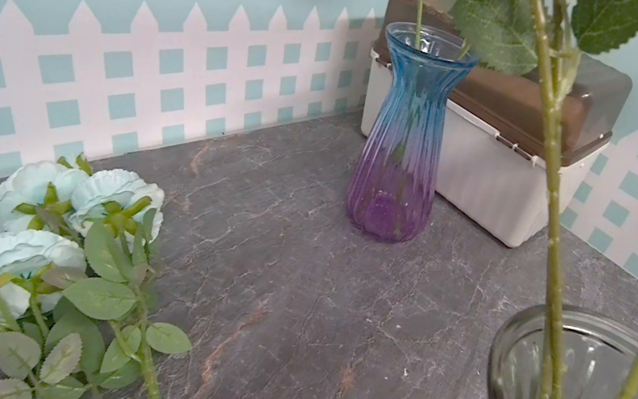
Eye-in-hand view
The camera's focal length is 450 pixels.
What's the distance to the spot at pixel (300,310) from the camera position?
Estimated at 44.6 cm.

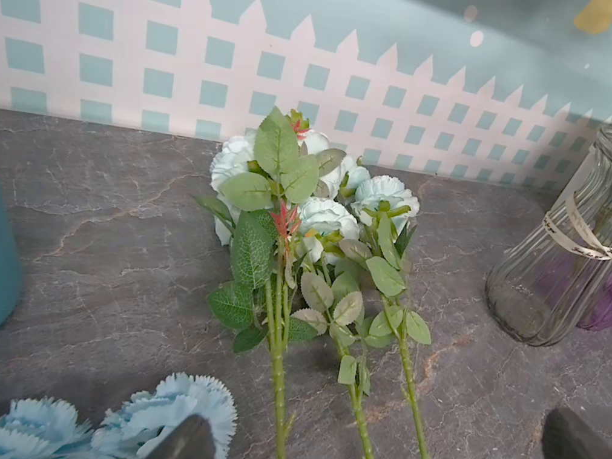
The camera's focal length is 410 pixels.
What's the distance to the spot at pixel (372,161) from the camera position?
Estimated at 63.9 cm.

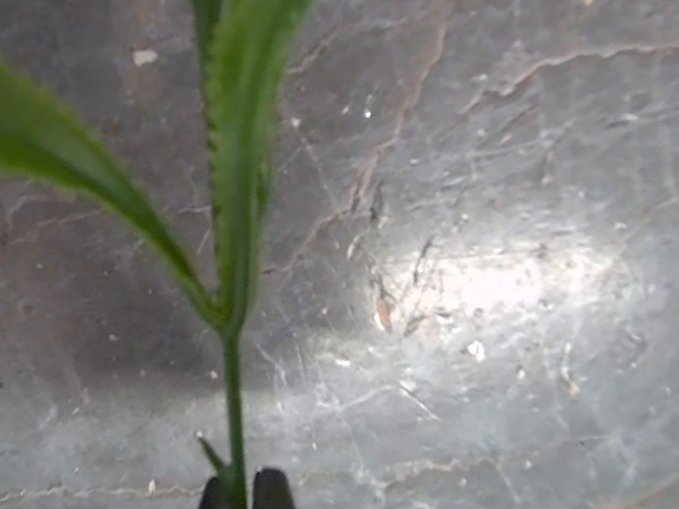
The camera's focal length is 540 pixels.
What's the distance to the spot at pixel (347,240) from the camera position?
Estimated at 10.8 cm.

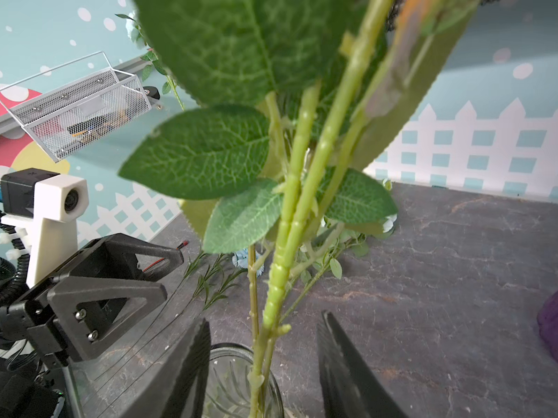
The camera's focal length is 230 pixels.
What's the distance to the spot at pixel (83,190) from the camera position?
Estimated at 19.0 cm.

